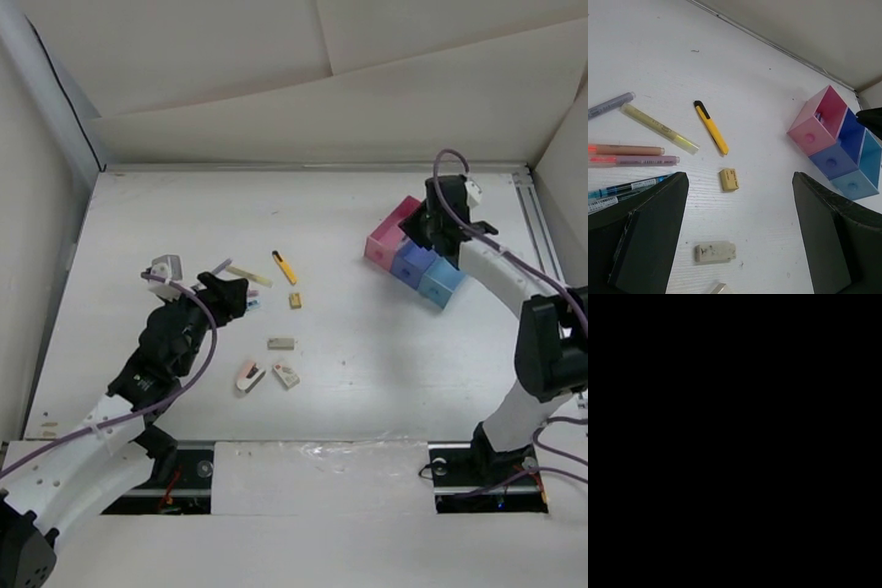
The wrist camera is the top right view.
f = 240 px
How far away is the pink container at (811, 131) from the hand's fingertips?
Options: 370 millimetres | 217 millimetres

370 millimetres

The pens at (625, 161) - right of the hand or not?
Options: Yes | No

No

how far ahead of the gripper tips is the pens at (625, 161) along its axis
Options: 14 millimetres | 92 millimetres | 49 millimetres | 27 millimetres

92 millimetres

